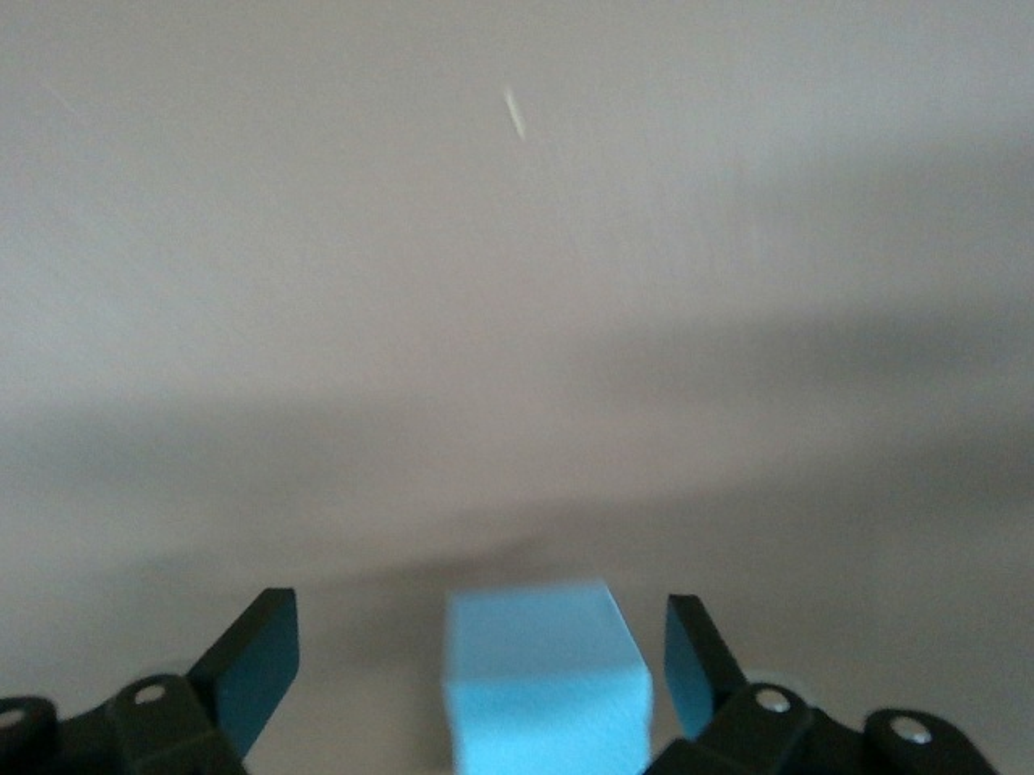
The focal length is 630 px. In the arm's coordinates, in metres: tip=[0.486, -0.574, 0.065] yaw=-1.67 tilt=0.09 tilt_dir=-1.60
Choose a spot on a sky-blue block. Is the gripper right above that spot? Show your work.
Sky-blue block: pixel (546, 680)
Going straight down, the gripper lands at: (478, 551)
Gap right in the image ≈ 0.018 m
Gap up in the image ≈ -0.019 m
Image right, in the arm's axes = (cos(yaw), sin(yaw)) = (cos(-1.67), sin(-1.67)) = (-0.099, -0.995)
Image up, in the arm's axes = (-sin(yaw), cos(yaw)) = (0.995, -0.099)
Move = gap right × image right + gap up × image up = 0.018 × (-0.099, -0.995) + (-0.019) × (0.995, -0.099) = (-0.021, -0.016) m
Goal = tip + move = (0.486, -0.574) + (-0.021, -0.016) = (0.465, -0.590) m
Length of the move = √((-0.021)² + (-0.016)²) = 0.026 m
Lined up (within 0.02 m)? 0.026 ≥ 0.02, so no
